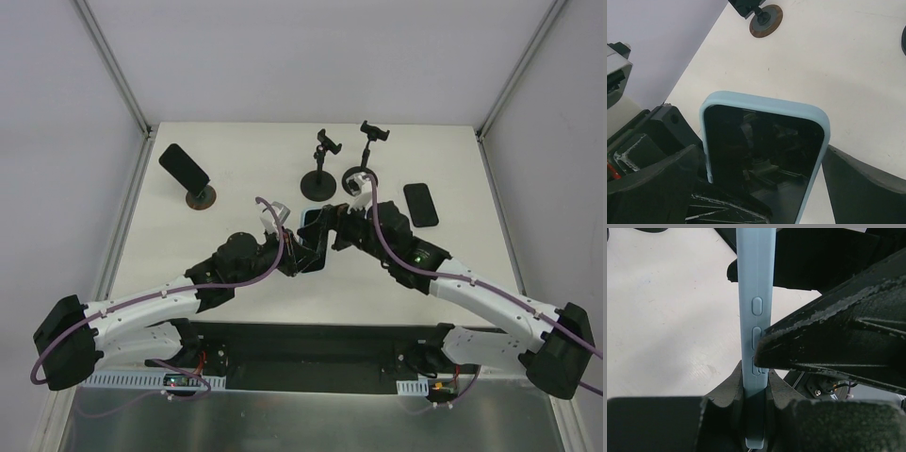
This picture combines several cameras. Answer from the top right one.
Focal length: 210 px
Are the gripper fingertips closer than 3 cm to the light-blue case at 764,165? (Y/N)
Y
